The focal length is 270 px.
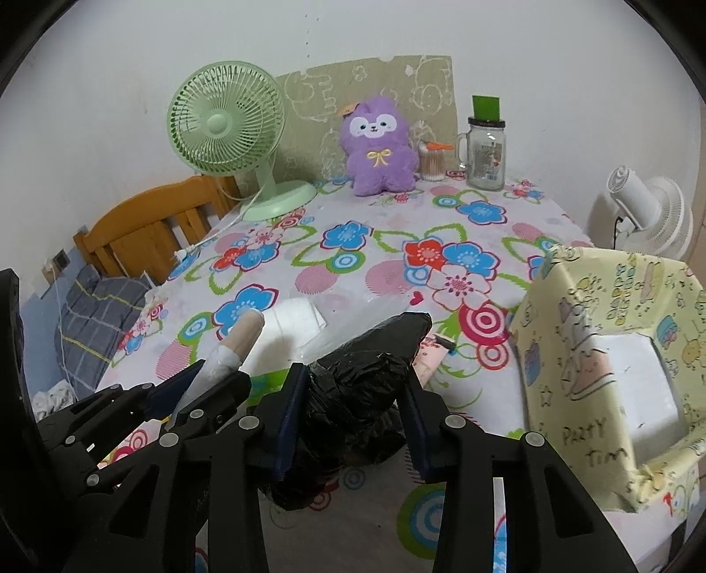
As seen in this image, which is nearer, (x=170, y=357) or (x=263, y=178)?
(x=170, y=357)

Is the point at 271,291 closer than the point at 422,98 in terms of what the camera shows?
Yes

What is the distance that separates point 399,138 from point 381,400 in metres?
0.50

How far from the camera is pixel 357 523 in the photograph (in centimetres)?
13.1

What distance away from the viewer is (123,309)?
0.69 meters

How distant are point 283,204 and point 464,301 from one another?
39.2cm

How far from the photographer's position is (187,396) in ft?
0.44

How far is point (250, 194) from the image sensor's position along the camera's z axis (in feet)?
2.16

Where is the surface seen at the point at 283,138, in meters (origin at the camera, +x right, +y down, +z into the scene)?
(-0.160, -0.392, 0.552)

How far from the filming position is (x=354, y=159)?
1.530 ft

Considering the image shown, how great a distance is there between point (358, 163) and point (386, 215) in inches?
5.30

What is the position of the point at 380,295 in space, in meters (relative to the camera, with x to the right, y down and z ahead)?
(0.031, -0.008, 0.284)

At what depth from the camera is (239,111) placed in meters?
0.32

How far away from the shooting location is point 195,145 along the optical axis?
1.170 feet

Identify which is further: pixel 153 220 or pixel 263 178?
pixel 153 220

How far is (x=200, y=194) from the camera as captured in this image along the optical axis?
0.62m

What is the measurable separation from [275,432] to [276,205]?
19.34 inches
